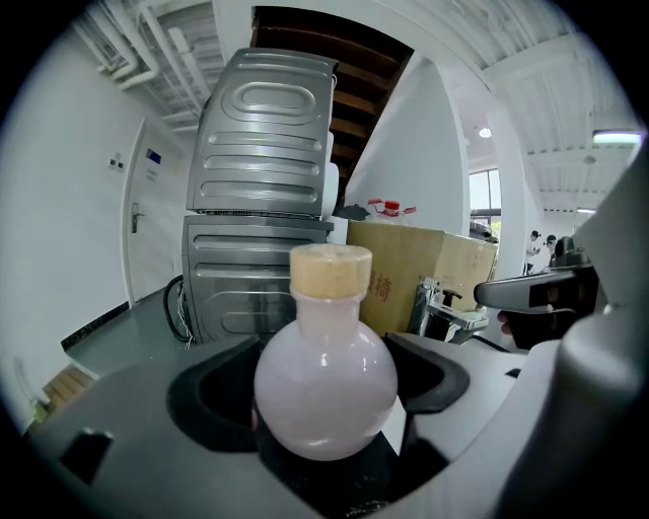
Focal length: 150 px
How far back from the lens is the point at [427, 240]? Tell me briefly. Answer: Its depth is about 37.4 cm.
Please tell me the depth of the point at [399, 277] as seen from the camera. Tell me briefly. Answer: Looks like 46.1 cm.
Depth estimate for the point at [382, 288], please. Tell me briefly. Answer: Estimated at 53.5 cm.
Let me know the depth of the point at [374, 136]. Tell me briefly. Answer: I'd estimate 135.6 cm.
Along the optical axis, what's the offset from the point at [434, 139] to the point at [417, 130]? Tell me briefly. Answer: The gap is 11.9 cm.
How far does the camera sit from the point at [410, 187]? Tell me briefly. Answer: Its depth is about 105.2 cm.
